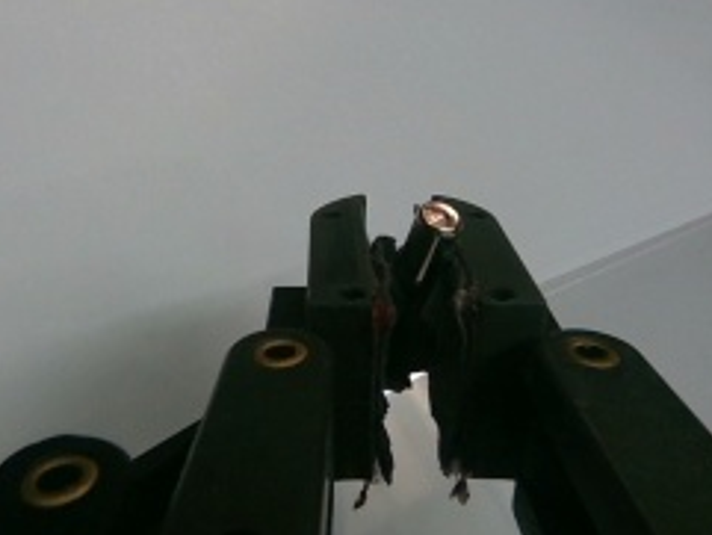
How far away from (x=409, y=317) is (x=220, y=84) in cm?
13.5

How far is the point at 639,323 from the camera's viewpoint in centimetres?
18.9

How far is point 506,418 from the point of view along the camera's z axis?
0.077 meters

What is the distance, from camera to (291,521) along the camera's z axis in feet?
0.166

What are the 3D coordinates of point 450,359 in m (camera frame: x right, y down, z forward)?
(0.011, 0.011, 0.080)

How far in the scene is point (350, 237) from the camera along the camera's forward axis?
3.48 inches

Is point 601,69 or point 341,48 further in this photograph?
point 601,69

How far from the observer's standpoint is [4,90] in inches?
6.58

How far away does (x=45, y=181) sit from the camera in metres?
0.153

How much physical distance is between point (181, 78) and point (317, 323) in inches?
5.57

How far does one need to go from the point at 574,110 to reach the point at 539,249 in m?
0.089

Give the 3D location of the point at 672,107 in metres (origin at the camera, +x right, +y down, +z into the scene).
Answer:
(0.139, -0.071, 0.283)

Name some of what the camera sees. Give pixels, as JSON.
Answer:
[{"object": "small screw", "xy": [435, 217]}]

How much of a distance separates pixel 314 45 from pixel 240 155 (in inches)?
2.70

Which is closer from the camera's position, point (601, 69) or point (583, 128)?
point (583, 128)

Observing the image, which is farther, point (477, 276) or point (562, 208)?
point (562, 208)

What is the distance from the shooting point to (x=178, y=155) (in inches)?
6.79

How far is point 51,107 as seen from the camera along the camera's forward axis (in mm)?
169
